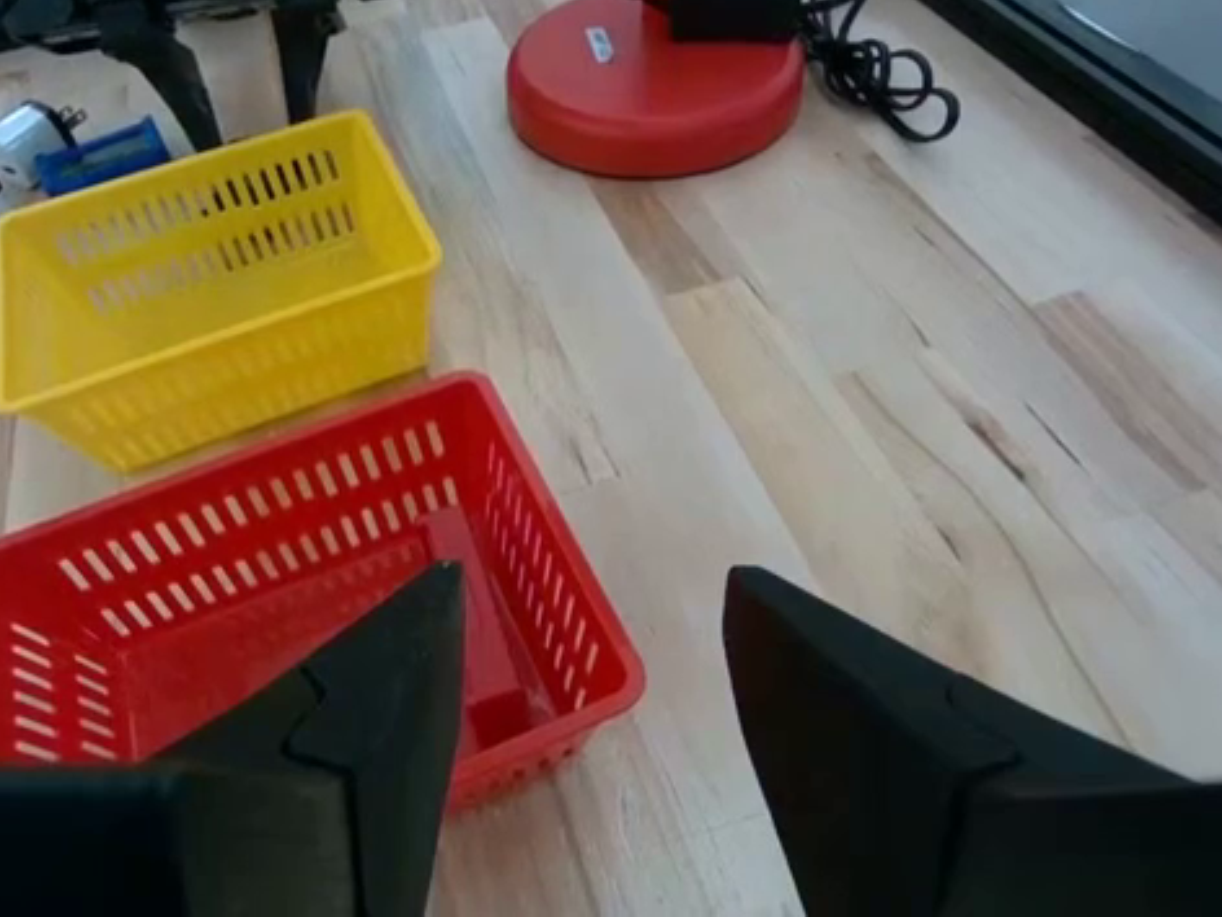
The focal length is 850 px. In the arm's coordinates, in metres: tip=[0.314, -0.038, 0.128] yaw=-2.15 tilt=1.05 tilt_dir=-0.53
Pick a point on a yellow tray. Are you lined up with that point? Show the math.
Yellow tray: at (211, 291)
Spot straight below the gripper: (610, 872)
Gap right in the picture ≈ -0.157 m
Gap up in the picture ≈ 0.233 m
Picture right, in the arm's axes = (cos(yaw), sin(yaw)) = (cos(-2.15), sin(-2.15)) = (-0.547, -0.837)
Picture up, in the arm's axes = (-sin(yaw), cos(yaw)) = (0.837, -0.547)
Move = gap right × picture right + gap up × picture up = -0.157 × (-0.547, -0.837) + 0.233 × (0.837, -0.547) = (0.281, 0.004) m
Target = tip + move = (0.314, -0.038) + (0.281, 0.004) = (0.595, -0.034) m
Distance to move = √(0.281² + 0.004²) = 0.281 m
Lined up (within 0.02 m)? 0.281 ≥ 0.02, so no
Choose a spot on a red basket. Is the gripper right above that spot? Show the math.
Red basket: at (151, 602)
Spot straight below the gripper: (610, 872)
Gap right in the picture ≈ -0.137 m
Gap up in the picture ≈ 0.076 m
Picture right, in the arm's axes = (cos(yaw), sin(yaw)) = (cos(-2.15), sin(-2.15)) = (-0.547, -0.837)
Picture up, in the arm's axes = (-sin(yaw), cos(yaw)) = (0.837, -0.547)
Move = gap right × picture right + gap up × picture up = -0.137 × (-0.547, -0.837) + 0.076 × (0.837, -0.547) = (0.139, 0.073) m
Target = tip + move = (0.314, -0.038) + (0.139, 0.073) = (0.453, 0.035) m
Distance to move = √(0.139² + 0.073²) = 0.157 m
Lined up (within 0.02 m)? 0.157 ≥ 0.02, so no
